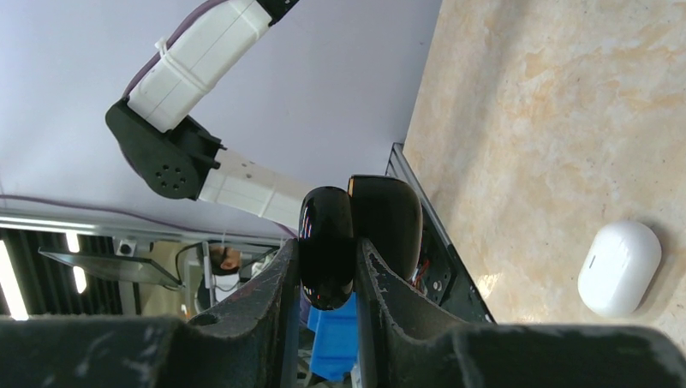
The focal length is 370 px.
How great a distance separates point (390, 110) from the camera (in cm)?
78.4

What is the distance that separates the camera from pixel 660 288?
0.23 metres

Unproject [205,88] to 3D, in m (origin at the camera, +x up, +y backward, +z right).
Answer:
(0.112, -0.393, -0.147)

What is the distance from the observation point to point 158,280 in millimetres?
911

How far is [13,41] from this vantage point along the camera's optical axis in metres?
0.65

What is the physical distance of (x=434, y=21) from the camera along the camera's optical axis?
2.299 ft

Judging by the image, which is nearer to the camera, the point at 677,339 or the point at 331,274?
the point at 331,274

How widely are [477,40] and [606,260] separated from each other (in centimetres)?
35.5

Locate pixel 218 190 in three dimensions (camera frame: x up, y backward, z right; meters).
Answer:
(0.004, -0.461, -0.155)

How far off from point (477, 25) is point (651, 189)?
0.34 metres

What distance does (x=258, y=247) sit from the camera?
910 millimetres

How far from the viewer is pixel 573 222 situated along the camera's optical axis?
30.1 centimetres

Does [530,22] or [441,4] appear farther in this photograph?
[441,4]

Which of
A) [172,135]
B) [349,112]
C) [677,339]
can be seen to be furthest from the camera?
[349,112]

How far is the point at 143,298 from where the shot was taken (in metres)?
4.03

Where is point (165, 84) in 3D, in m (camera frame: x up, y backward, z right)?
(0.115, -0.385, -0.186)

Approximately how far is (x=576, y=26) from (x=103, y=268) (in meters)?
0.96

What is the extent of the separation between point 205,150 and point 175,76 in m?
0.10

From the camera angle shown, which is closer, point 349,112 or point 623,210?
point 623,210

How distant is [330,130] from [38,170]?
631mm

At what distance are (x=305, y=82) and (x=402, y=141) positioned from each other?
24.9 cm

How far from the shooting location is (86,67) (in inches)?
26.88

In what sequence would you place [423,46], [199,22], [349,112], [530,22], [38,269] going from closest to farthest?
[199,22], [530,22], [423,46], [349,112], [38,269]
